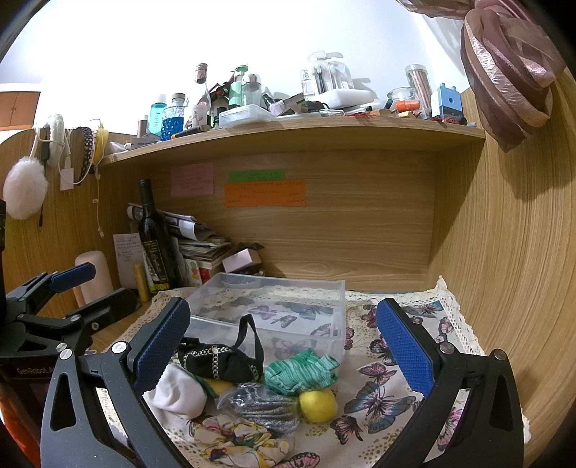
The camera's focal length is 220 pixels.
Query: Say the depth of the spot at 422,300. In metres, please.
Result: 0.388 m
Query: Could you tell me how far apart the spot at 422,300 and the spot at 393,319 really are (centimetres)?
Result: 39.6 cm
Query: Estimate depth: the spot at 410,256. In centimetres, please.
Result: 48.0 cm
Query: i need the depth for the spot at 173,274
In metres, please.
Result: 0.447 m
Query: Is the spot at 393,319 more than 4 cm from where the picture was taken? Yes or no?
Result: Yes
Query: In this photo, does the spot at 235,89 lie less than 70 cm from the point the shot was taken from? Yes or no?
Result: Yes
